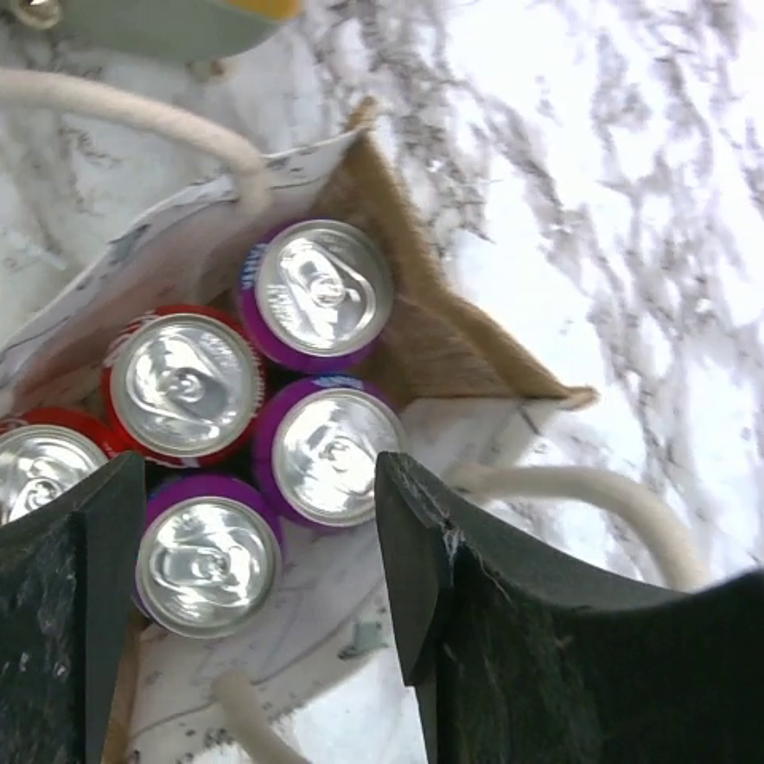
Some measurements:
- How far must the fingertips go to be at the cans at 328,451?
(1) 3.9 in
(2) 1.8 in
- (1) 3.9 in
